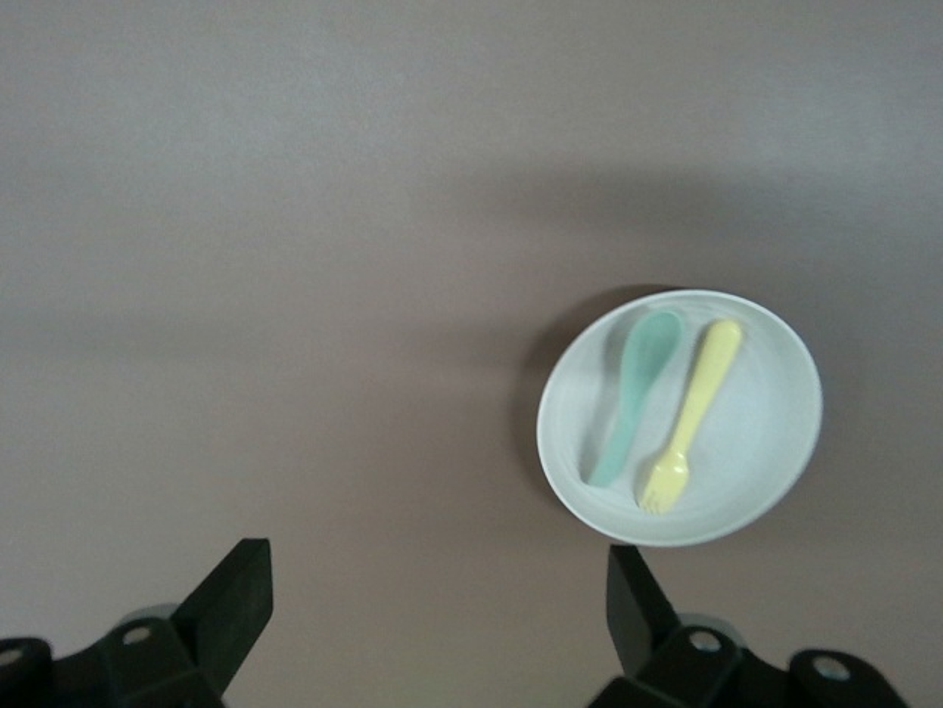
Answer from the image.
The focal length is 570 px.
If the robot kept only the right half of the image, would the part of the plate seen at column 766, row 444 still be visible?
yes
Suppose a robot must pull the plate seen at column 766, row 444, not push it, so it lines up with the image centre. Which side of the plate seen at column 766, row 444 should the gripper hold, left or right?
left
